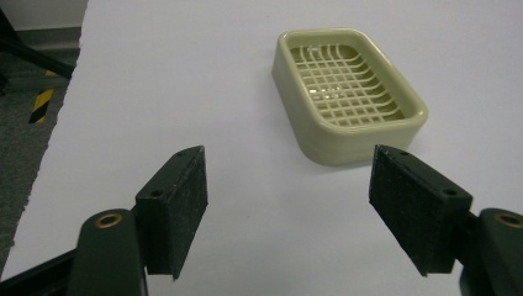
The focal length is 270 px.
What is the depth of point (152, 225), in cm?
6.8
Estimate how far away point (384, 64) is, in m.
0.21
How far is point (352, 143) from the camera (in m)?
0.17
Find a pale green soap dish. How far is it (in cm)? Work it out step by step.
Location: (354, 106)
Edge pixels: (288, 112), (397, 70)
Size in pixels = sqrt((397 - 288)^2 + (112 - 70)^2) = 117 px
Real size ≈ 9.2 cm
Depth = focal length * real size / size in pixels = 270 * 9.2 / 117 = 21.2 cm
